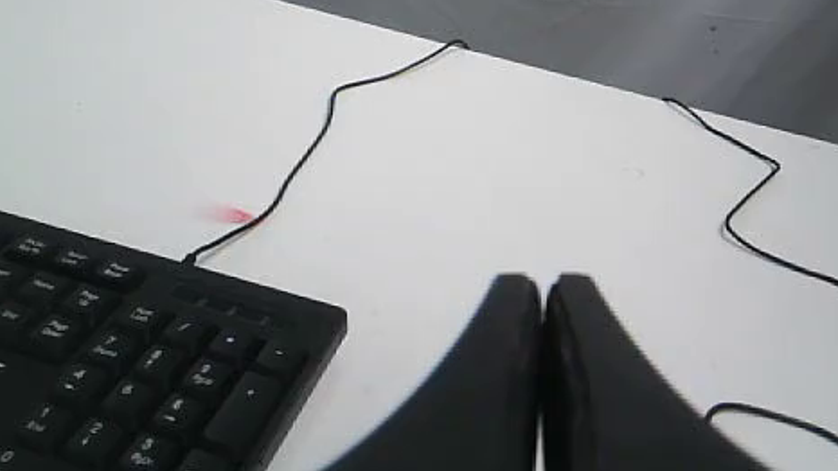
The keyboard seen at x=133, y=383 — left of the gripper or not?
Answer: yep
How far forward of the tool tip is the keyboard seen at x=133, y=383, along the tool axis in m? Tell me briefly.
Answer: 0.176 meters ahead.
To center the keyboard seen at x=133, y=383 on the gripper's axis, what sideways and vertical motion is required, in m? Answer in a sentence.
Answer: It's 0.145 meters left and 0.127 meters down in the gripper's frame.
